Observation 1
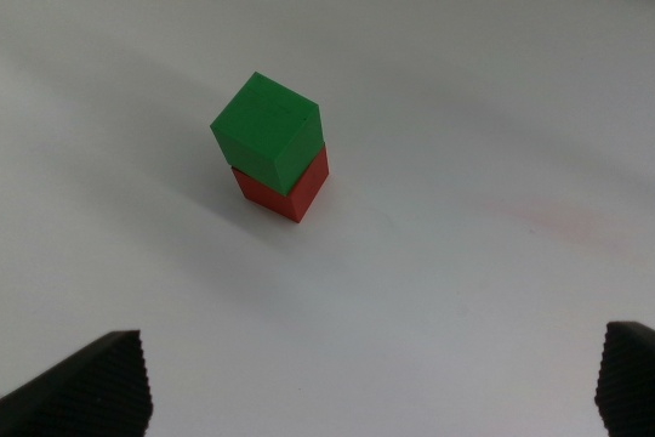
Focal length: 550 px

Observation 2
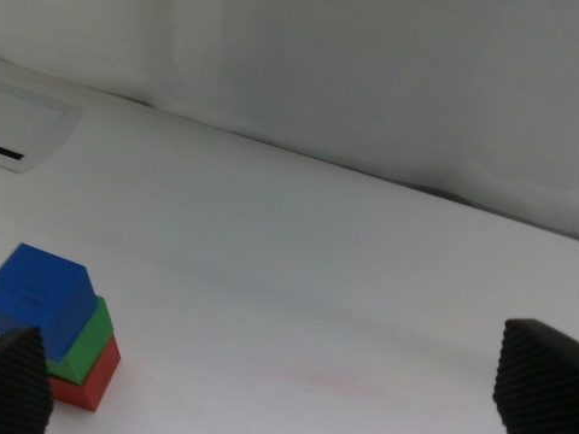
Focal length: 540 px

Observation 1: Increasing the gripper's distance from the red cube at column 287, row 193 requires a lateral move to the right.
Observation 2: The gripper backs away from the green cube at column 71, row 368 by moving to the right.
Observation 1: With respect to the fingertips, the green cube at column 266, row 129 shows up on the left side of the frame.
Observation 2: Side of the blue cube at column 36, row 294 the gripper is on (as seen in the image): right
